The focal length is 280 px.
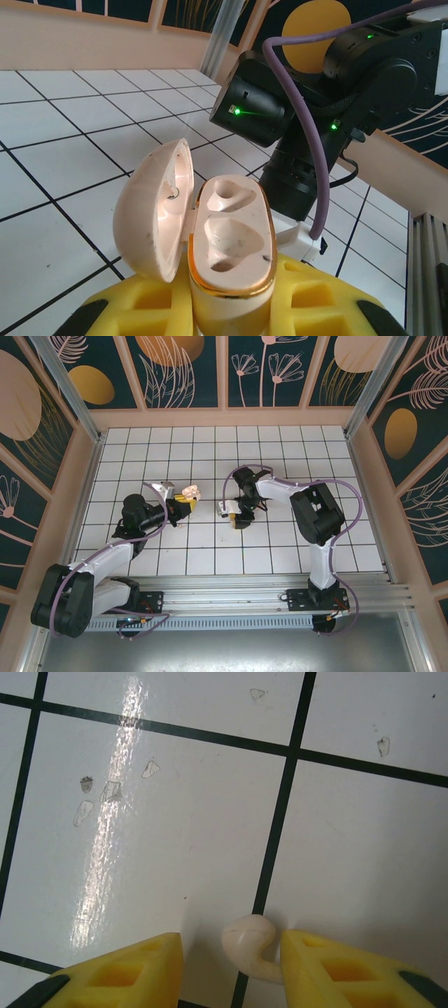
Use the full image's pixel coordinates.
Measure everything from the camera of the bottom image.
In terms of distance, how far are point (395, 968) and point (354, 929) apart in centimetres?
3.5

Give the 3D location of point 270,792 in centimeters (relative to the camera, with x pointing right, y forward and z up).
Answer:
(1.7, 9.9, 1.8)

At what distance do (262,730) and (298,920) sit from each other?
0.069 metres

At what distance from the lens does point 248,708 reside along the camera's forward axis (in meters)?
0.099

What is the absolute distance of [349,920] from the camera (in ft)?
0.319

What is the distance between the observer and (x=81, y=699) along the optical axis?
0.344 ft

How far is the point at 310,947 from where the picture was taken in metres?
0.074

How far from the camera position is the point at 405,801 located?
9.5 centimetres

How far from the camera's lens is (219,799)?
0.330 ft

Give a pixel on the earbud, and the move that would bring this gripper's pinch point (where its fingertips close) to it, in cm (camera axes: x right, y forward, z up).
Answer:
(248, 941), offset (0.6, 0.1, 0.1)

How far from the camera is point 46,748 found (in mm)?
106

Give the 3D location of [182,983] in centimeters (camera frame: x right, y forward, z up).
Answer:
(-1.6, 10.3, -5.3)

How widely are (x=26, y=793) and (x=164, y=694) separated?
0.066 metres

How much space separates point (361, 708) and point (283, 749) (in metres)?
0.030

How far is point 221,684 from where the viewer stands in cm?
10.0
